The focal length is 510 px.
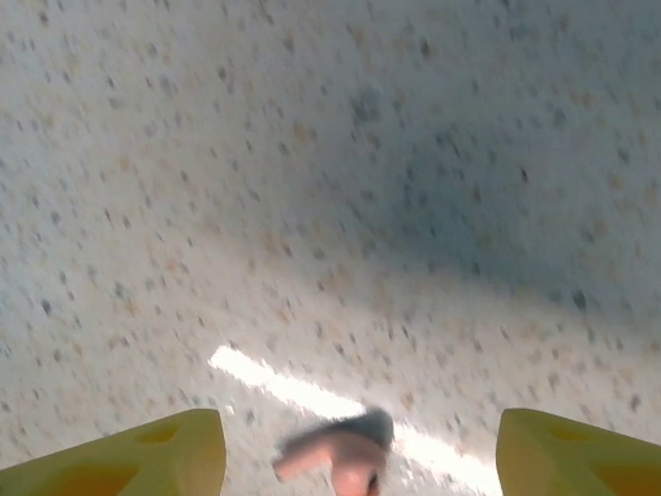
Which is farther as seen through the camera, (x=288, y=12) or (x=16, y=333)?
(x=16, y=333)

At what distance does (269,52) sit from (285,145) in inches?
0.95

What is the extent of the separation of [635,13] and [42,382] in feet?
0.65

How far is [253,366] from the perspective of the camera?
0.15 m

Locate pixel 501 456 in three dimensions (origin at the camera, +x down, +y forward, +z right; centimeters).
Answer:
(3.7, 9.0, 3.1)

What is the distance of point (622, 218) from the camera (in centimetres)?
11.9

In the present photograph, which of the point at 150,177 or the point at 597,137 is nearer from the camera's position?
the point at 597,137

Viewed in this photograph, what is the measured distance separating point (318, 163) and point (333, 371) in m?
0.06

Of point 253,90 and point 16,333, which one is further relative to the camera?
point 16,333

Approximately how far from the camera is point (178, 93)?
5.56 inches

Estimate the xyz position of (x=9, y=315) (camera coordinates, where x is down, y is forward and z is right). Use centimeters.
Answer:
(2.2, 16.6, -10.3)

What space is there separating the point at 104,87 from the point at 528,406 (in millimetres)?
146

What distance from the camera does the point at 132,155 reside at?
147 millimetres

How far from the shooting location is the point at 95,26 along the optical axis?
0.14m

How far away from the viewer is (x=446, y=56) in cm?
12.3

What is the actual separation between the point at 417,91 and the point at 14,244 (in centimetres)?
13.1

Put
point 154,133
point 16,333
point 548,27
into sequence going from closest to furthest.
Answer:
point 548,27
point 154,133
point 16,333

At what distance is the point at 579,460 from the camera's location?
68 mm

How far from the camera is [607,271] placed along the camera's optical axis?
4.76 inches

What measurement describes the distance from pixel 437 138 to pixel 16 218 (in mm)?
130

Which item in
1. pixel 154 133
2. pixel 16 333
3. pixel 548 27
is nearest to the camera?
pixel 548 27

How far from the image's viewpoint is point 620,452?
7.0 cm

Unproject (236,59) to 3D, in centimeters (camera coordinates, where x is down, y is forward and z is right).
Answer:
(-5.0, 13.6, -2.5)
